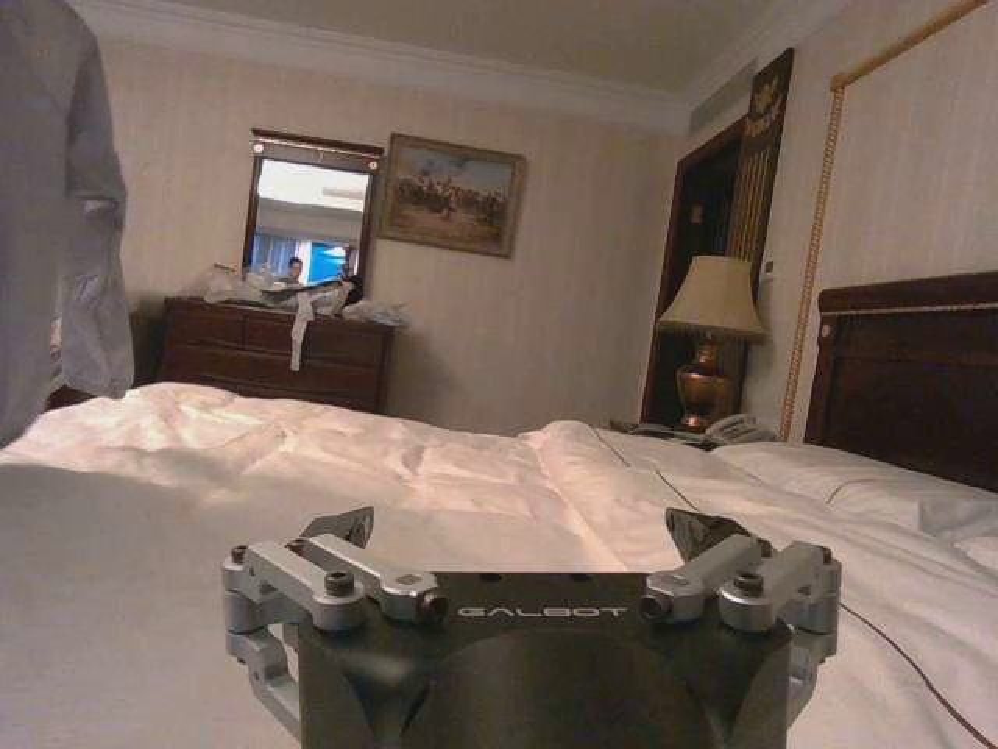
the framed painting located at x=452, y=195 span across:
82.1 centimetres.
